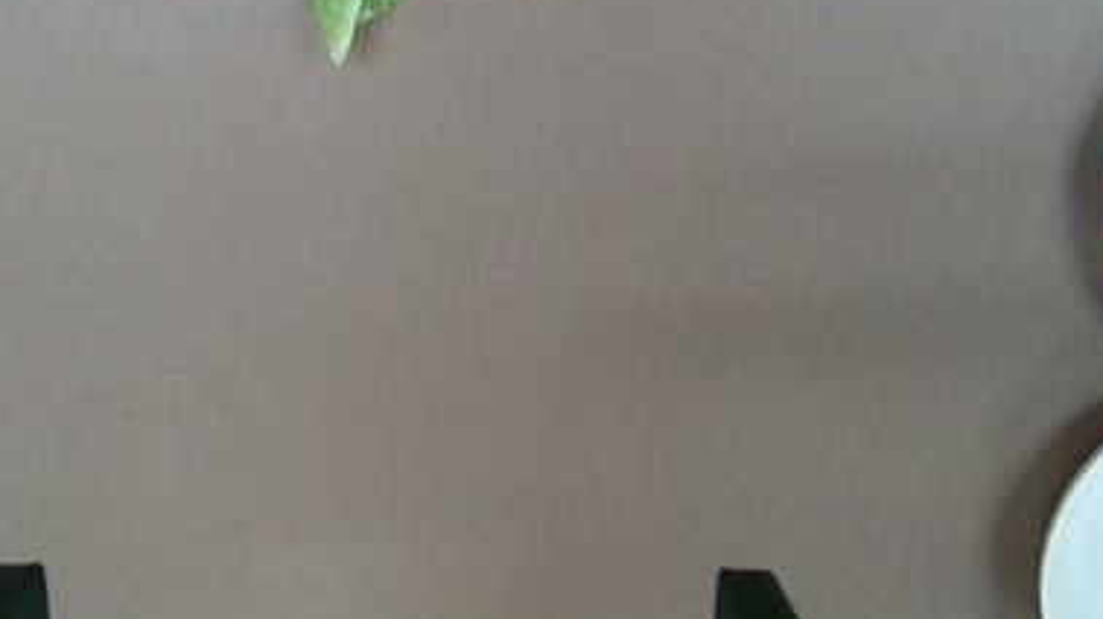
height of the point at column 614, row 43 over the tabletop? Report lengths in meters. 0.000 meters
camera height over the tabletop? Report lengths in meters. 0.605 meters
